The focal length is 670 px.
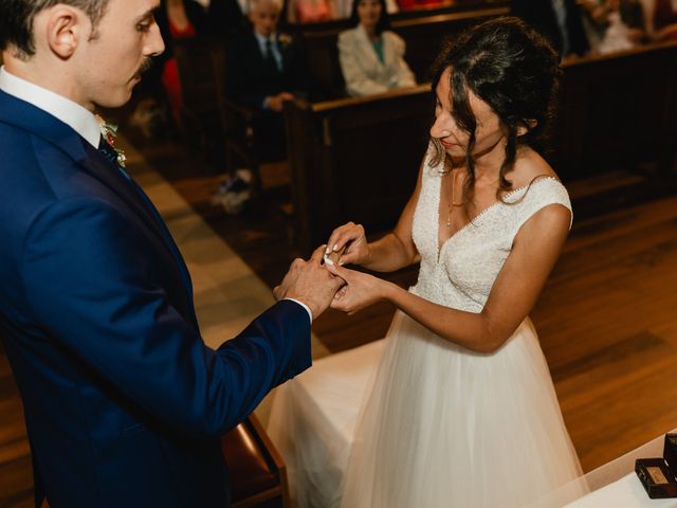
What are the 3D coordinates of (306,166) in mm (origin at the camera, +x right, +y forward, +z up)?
(-211, 4391, 572)

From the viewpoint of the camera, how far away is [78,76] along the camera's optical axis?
1.16 meters

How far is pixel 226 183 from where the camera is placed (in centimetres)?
554

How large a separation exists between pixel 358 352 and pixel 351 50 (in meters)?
3.42

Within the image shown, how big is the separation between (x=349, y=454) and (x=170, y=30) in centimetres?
566

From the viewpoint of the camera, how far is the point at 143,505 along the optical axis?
1421 millimetres

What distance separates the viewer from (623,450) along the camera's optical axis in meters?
2.88

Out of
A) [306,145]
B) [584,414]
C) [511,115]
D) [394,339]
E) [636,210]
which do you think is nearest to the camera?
[511,115]

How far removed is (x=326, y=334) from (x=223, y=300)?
32.1 inches

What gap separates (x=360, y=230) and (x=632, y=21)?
5.53 meters

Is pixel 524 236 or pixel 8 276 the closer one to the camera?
pixel 8 276

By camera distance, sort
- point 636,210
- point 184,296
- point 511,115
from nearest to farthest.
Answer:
point 184,296 → point 511,115 → point 636,210

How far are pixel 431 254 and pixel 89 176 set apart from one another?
1.11m

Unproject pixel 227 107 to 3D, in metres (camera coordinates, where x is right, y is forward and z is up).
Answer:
(-0.92, 5.56, 1.22)

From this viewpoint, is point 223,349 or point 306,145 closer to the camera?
point 223,349

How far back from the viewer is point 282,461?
214cm

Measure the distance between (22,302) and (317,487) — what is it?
158 centimetres

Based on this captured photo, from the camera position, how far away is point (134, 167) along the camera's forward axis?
6637 millimetres

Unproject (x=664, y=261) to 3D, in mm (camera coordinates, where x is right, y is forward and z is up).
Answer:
(2144, 4402, -52)

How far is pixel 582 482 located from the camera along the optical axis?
5.11 ft

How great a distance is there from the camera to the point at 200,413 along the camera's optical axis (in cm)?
119

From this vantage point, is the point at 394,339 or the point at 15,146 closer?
the point at 15,146

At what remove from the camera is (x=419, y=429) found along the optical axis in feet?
6.59
